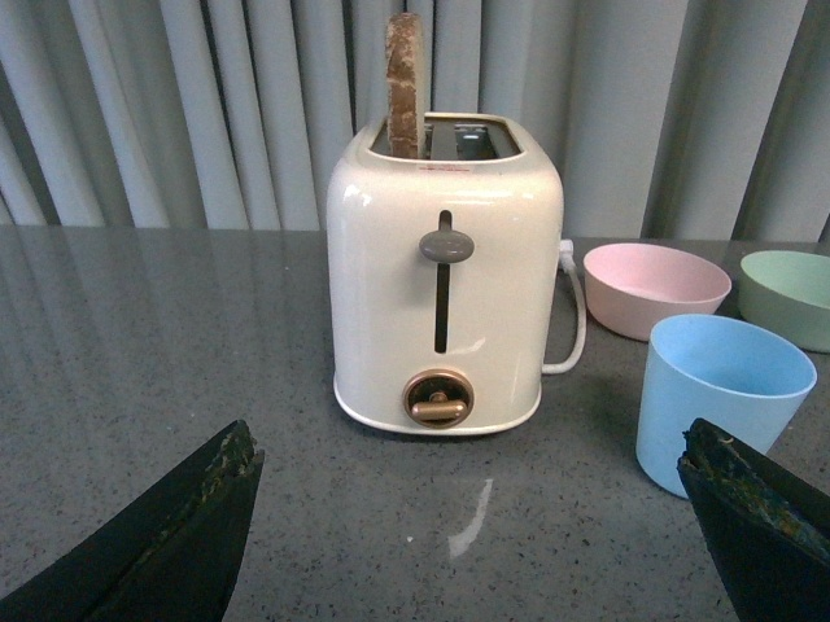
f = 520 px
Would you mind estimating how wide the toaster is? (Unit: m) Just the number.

0.117

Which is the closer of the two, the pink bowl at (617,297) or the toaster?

toaster

